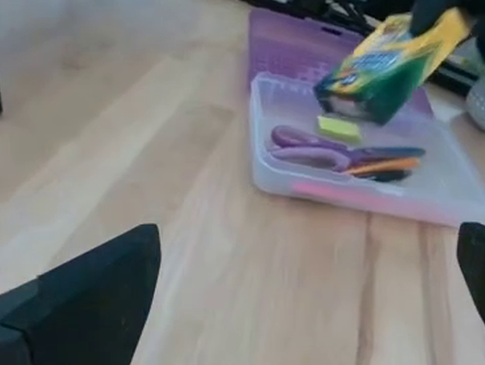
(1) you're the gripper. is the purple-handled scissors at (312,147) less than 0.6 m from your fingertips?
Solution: yes
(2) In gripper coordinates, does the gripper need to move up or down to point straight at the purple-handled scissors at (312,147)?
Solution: down
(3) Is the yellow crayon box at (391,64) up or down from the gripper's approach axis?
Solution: up
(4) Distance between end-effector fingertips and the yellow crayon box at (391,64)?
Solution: roughly 23.8 cm
